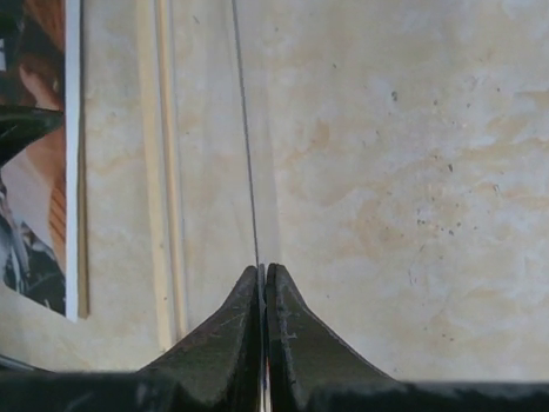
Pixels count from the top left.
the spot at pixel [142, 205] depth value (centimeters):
44.5
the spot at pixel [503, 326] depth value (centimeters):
32.4
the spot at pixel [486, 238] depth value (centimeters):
31.5
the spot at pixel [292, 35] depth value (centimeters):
33.9
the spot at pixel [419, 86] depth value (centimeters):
30.9
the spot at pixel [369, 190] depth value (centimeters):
34.3
